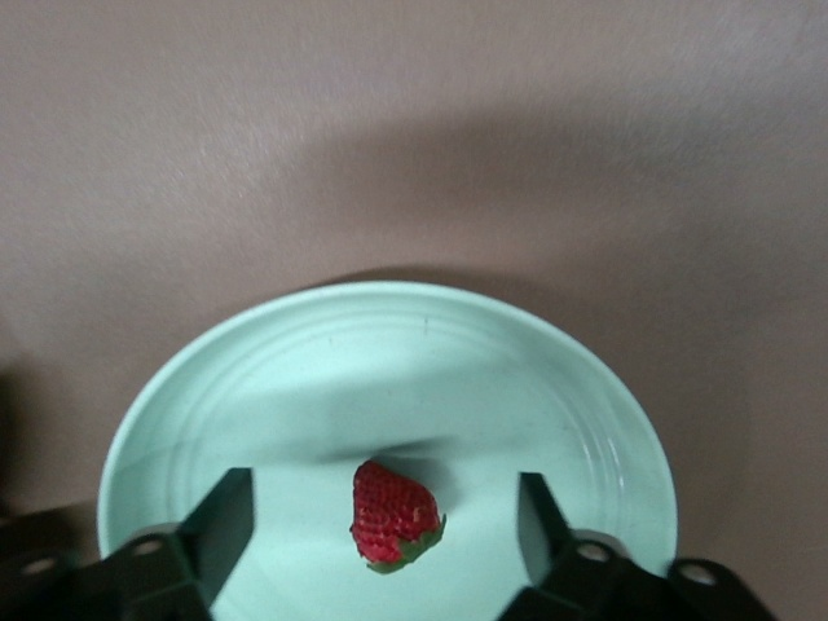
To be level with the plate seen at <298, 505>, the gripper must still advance 0.027 metres.
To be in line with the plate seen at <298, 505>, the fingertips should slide 0.036 metres to the left.
